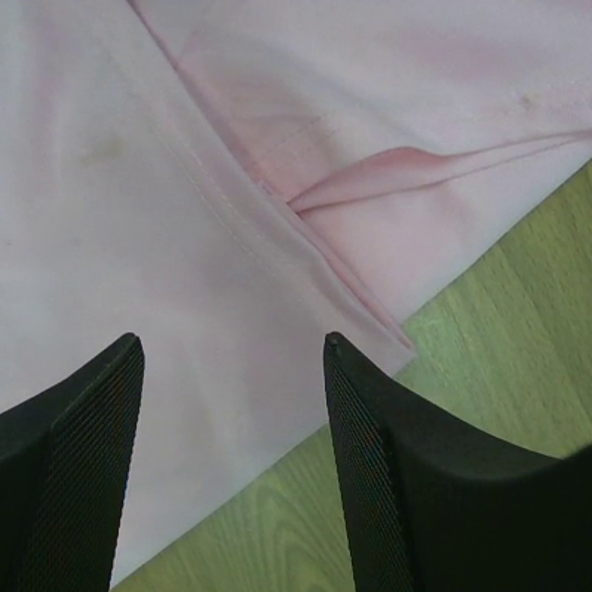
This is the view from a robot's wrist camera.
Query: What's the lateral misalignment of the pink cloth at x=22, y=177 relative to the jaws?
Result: 81 millimeters left
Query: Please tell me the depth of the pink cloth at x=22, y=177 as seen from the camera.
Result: Around 222 millimeters
